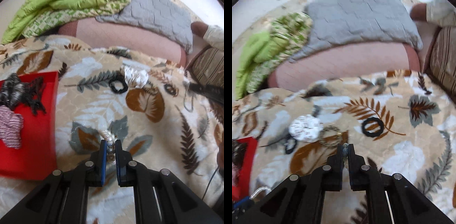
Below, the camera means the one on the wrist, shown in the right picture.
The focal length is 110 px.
the blanket near [406, 155] further than 3 inches from cam
Return a boolean. Answer: true
Tell me how far it is between the blanket near [406, 155] and the spot at pixel [357, 197]. No need to be exact. Spell it out. Answer: five inches
Need depth of the spot at pixel [298, 66] from the camera. No need to be exact. Spell it out. Answer: sixteen inches
How much distance separates the camera from the spot at pixel [330, 136]? No need to be exact. Spell it out. Answer: ten inches
How far do you reckon the spot at pixel [298, 66] is from the spot at pixel [373, 134]? No need to be exact. Spell it out. Answer: sixteen inches
I'd like the distance from the camera to the spot at pixel [357, 197]. No need to be exact. Spell it out. Answer: six inches
At what distance from the camera does the spot at pixel [373, 134] appear? No need to be exact. Spell it out. Answer: ten inches
Estimate depth: the spot at pixel [307, 44]. No need to be exact. Spell it out. Answer: fifteen inches
